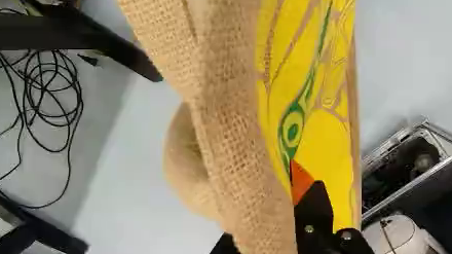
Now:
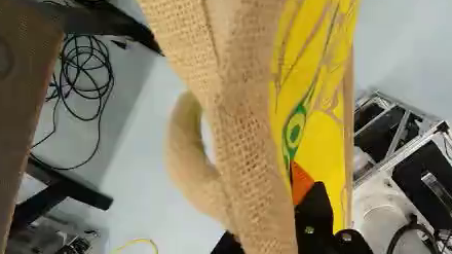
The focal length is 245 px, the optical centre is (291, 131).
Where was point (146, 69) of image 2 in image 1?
[121, 90]
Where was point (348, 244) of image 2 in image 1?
on the gripper
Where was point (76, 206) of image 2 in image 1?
[46, 252]
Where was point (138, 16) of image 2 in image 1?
[110, 24]
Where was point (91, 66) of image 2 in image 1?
[57, 87]
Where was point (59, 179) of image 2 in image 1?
[27, 219]
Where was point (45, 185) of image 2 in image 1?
[11, 226]
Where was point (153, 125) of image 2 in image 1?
[132, 159]
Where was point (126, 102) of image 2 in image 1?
[100, 130]
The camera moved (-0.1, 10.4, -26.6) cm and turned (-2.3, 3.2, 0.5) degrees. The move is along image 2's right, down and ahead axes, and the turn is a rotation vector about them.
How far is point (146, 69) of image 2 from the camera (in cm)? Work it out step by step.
Same point in image 1: (121, 90)
Lens distortion: small
Corrected for the turn = (121, 90) rotated by (2.3, -3.2, -0.5) degrees = (98, 79)
Parallax in x = 98 − 146 = -48 px
Pixels from centre = 98 − 291 = -193 px
Depth = (focal length × move right − pixels from centre × move ahead) / parallax = (245 × (-0.1) − (-193) × (-26.6)) / (-48) = (-24.5 − 5133.8) / (-48) = -5158.3 / (-48) = 107.5 cm
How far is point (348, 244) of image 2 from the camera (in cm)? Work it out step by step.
Same point in image 1: it moves with the camera, so can't triangulate
Estimated depth ≈ 12.0 cm
